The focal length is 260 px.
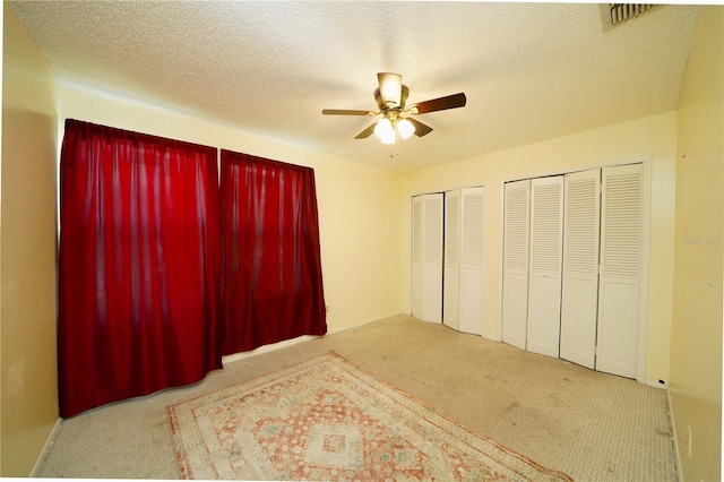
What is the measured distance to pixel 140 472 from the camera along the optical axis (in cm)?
148

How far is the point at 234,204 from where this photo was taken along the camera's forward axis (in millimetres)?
2688

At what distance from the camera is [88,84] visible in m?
1.96

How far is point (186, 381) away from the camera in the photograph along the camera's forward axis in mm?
2297

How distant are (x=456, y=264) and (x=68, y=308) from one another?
4026mm

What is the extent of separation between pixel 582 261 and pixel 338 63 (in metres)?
3.02

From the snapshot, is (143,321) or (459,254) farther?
(459,254)

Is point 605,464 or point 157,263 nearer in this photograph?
point 605,464

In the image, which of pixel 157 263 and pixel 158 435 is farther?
pixel 157 263

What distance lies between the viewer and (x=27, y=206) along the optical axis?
4.82ft

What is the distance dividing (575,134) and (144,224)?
423cm

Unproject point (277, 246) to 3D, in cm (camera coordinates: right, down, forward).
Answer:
(-97, 6, 302)

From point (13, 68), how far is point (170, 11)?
859 millimetres

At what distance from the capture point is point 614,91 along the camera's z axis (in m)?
1.95

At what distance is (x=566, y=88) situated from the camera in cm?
193

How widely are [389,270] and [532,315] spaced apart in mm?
2080

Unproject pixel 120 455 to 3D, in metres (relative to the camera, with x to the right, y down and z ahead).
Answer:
(-1.47, 1.30, 1.59)

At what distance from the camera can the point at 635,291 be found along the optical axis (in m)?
2.44

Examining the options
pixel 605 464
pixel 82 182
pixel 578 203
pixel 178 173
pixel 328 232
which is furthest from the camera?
pixel 328 232

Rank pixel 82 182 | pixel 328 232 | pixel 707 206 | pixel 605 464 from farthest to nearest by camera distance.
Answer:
1. pixel 328 232
2. pixel 82 182
3. pixel 605 464
4. pixel 707 206

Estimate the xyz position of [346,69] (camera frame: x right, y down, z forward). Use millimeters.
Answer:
(-102, -1146, 1746)

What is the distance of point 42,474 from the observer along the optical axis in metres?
1.46

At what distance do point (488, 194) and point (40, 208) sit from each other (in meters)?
4.14
